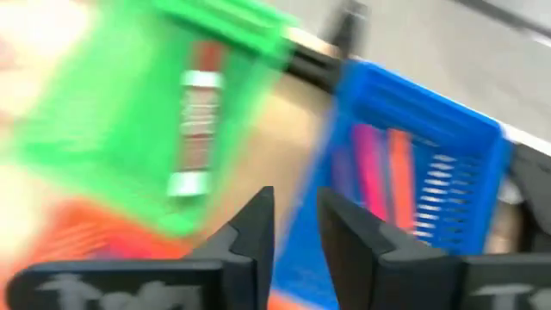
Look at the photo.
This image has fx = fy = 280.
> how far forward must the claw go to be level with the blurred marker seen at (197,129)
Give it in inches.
3.9 in forward.
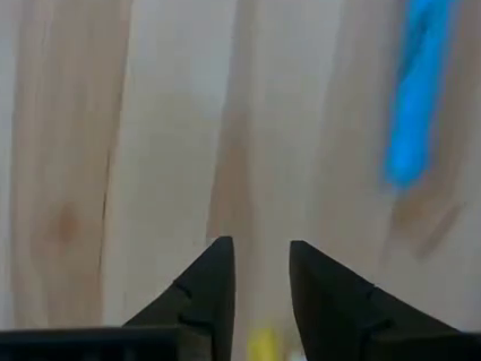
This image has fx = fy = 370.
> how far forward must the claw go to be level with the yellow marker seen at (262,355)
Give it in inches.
2.0 in forward.
